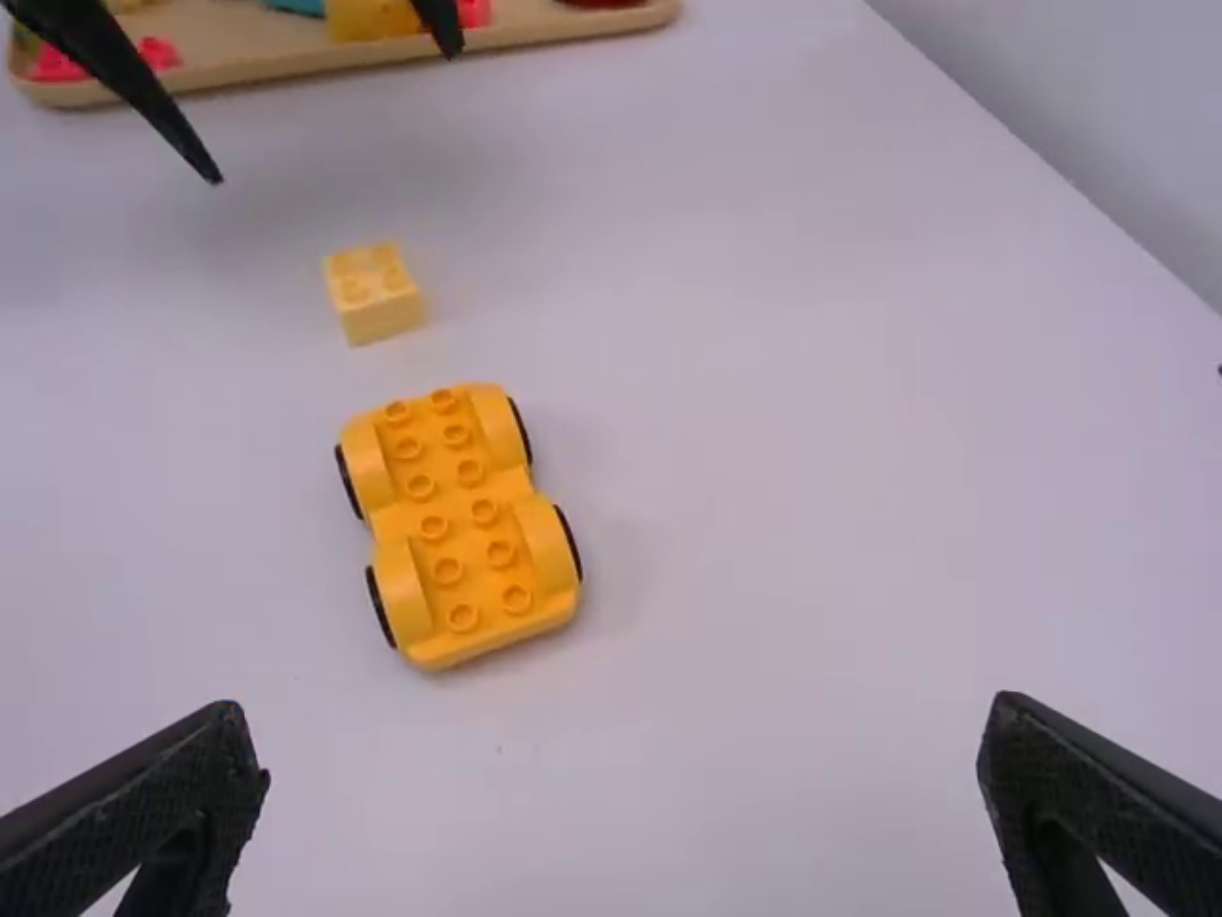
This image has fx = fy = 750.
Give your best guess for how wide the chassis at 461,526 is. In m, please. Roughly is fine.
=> approximately 0.05 metres
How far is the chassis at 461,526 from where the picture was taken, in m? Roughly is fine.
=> approximately 0.23 metres
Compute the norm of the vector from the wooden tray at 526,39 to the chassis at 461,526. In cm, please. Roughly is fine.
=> approximately 34 centimetres
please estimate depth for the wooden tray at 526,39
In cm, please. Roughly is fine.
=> approximately 43 centimetres
